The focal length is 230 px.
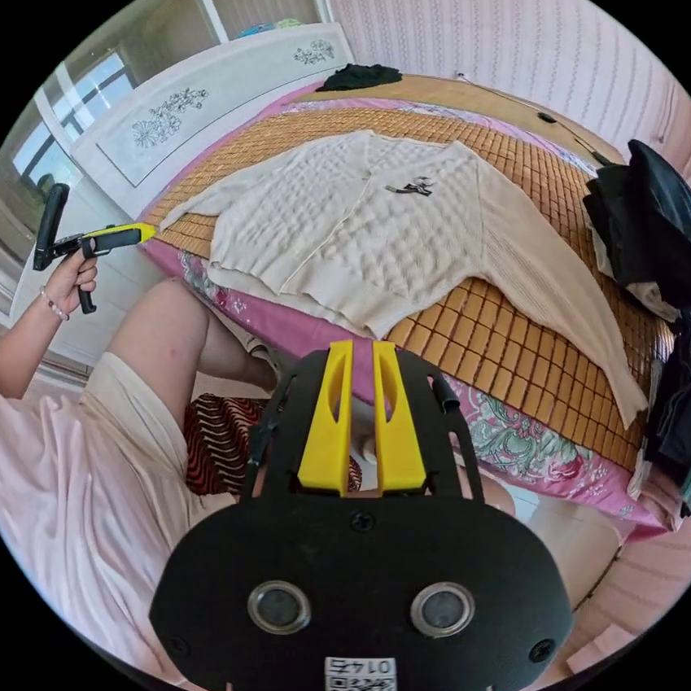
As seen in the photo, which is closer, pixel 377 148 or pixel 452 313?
pixel 452 313

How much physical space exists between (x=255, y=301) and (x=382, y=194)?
0.32 m

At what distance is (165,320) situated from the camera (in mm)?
392

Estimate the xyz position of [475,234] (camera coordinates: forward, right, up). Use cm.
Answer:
(33.0, 22.2, 19.3)

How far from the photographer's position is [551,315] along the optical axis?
0.864ft

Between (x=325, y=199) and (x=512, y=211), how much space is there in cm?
38.7

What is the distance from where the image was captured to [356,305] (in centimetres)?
32.9

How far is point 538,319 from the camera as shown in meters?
0.27

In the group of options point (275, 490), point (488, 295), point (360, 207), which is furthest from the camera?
point (360, 207)

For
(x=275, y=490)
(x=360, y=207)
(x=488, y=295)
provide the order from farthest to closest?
(x=360, y=207), (x=488, y=295), (x=275, y=490)

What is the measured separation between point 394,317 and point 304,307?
138 millimetres

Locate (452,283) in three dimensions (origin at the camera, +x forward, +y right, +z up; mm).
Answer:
(311, 157, 92)

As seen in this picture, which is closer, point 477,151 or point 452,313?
point 452,313

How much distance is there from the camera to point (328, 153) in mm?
504

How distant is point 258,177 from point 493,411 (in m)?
0.78

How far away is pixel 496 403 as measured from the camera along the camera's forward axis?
26.3 centimetres

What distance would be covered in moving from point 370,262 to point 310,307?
11.7cm

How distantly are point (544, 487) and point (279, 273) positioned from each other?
0.56m

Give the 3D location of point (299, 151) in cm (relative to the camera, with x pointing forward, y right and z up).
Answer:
(53.4, -15.0, 57.0)

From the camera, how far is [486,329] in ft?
0.95

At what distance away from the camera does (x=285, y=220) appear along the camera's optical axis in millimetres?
423

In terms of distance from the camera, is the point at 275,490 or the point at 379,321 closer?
the point at 275,490

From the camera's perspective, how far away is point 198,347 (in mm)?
449
